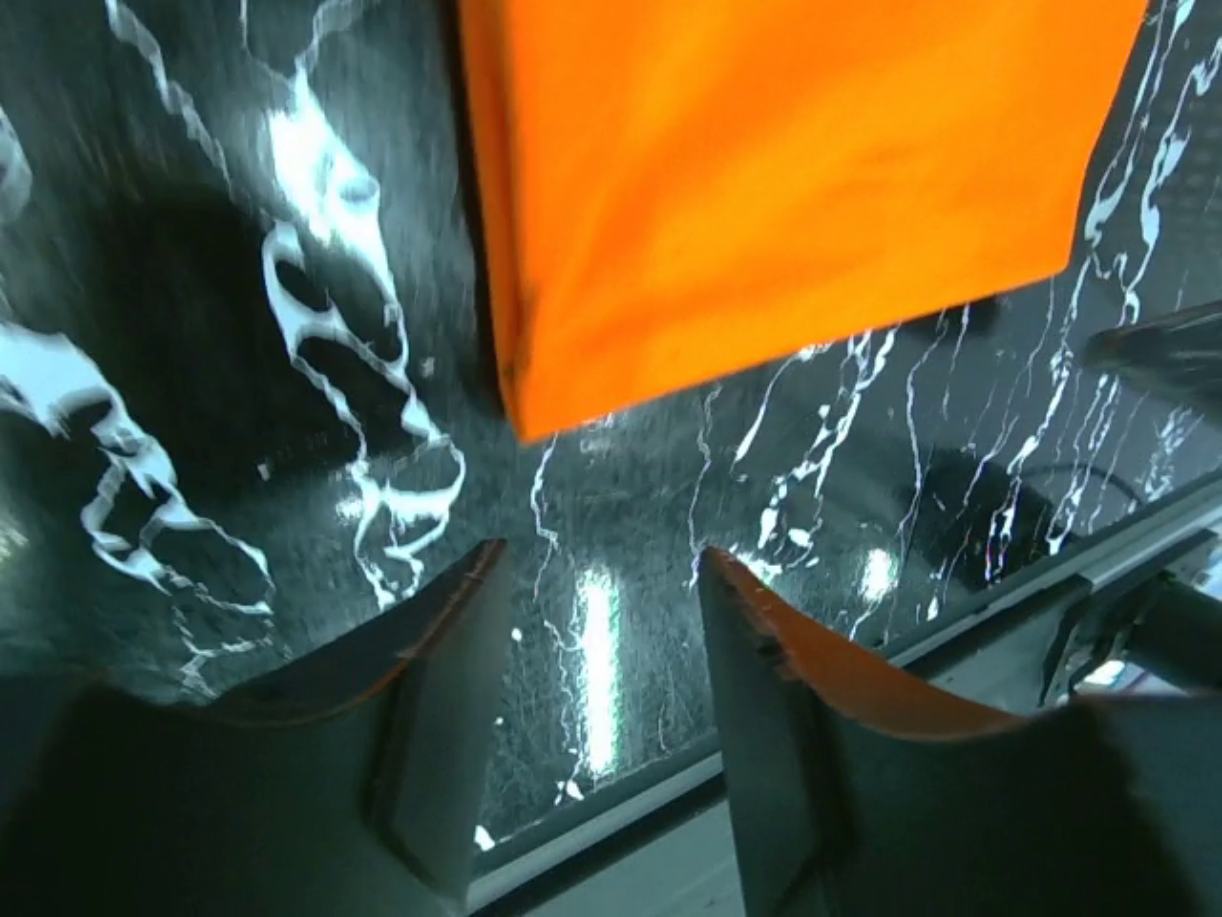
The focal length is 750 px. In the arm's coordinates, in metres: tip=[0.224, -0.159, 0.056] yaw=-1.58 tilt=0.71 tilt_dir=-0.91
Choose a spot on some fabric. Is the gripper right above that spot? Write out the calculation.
Fabric: at (728, 186)
Going straight down, the gripper lands at: (503, 476)
Offset right in the picture ≈ 0.054 m
Offset up in the picture ≈ 0.066 m
Picture right, in the arm's axes = (cos(yaw), sin(yaw)) = (cos(-1.58), sin(-1.58)) = (-0.009, -1.000)
Picture up, in the arm's axes = (-sin(yaw), cos(yaw)) = (1.000, -0.009)
Move = offset right · picture right + offset up · picture up = 0.054 · (-0.009, -1.000) + 0.066 · (1.000, -0.009) = (0.066, -0.055) m
Goal = tip + move = (0.224, -0.159) + (0.066, -0.055) = (0.290, -0.214) m
Distance to move = √(0.066² + (-0.055)²) = 0.086 m
Lined up (within 0.02 m)? 0.086 ≥ 0.02, so no
